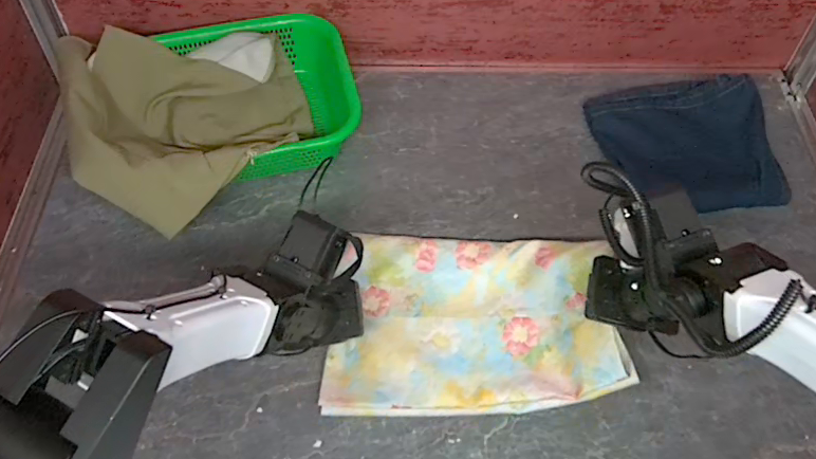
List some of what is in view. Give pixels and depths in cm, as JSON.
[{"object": "olive green skirt", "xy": [158, 130], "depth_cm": 114.1}, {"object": "blue denim skirt", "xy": [725, 139], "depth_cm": 111.0}]
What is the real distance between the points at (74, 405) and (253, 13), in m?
0.782
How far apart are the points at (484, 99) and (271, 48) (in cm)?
34.1
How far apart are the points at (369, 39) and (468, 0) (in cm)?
17.7
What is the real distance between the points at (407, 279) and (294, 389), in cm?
19.2
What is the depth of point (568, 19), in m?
1.198
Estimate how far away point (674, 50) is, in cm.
124.7
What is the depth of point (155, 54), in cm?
114.9
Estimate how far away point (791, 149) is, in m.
1.157
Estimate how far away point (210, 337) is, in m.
0.589
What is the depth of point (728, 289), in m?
0.616
